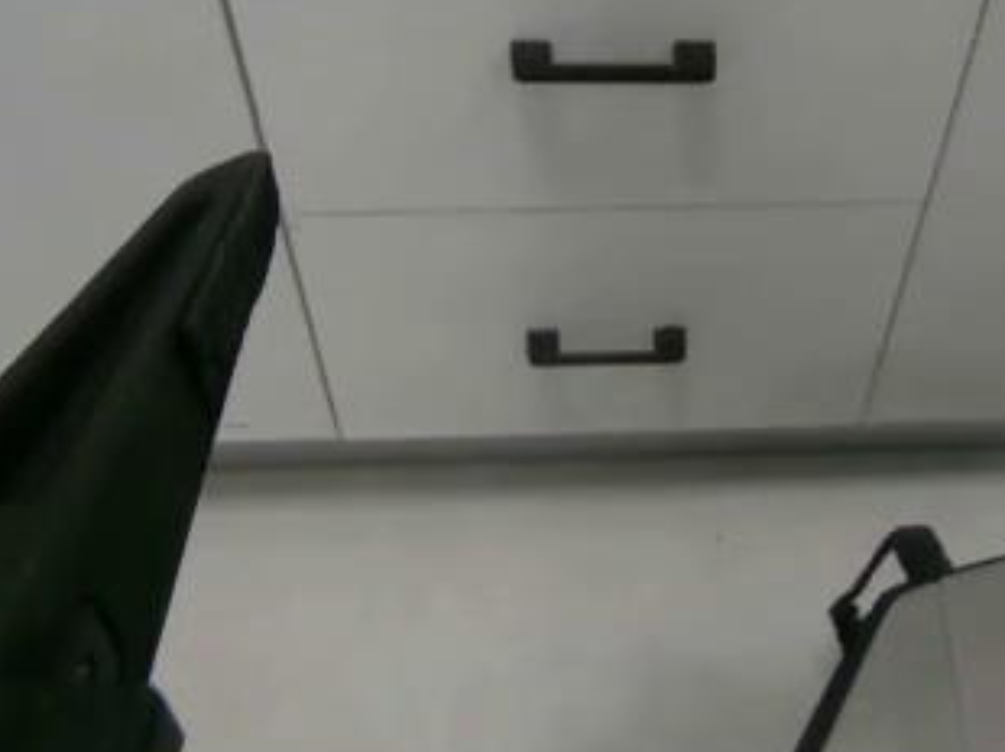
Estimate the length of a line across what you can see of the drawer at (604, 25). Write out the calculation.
Physical size ~ 36.6 cm
Edge pixels: (240, 30), (972, 21)
Size in pixels = sqrt((972 - 240)**2 + (30 - 21)**2) = 732 px
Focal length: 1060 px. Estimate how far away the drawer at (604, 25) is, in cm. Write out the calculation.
Distance from the camera = focal length * physical size / size in pixels = 1060 * 36.6 / 732 = 53.0 cm
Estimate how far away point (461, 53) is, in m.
0.53
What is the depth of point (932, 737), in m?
0.48
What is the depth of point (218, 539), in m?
0.79
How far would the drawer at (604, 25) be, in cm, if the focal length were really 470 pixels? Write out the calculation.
Distance from the camera = focal length * physical size / size in pixels = 470 * 36.6 / 732 = 23.5 cm
